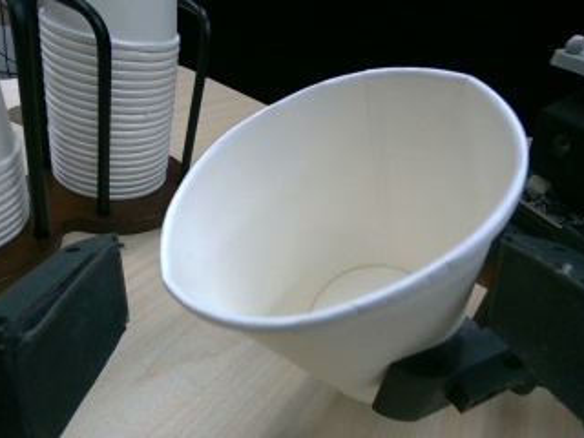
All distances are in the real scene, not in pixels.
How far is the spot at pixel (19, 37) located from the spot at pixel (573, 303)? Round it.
20 cm
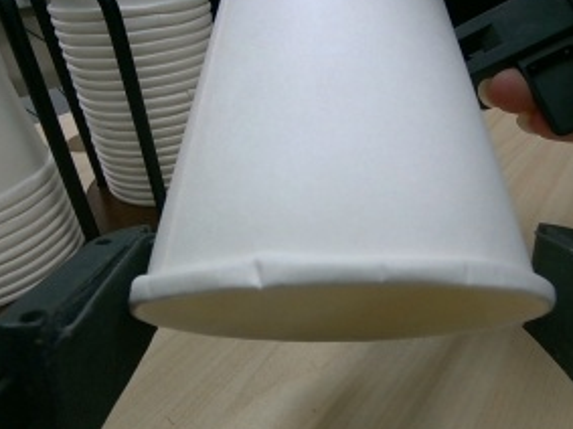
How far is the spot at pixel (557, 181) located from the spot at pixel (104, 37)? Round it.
26 cm
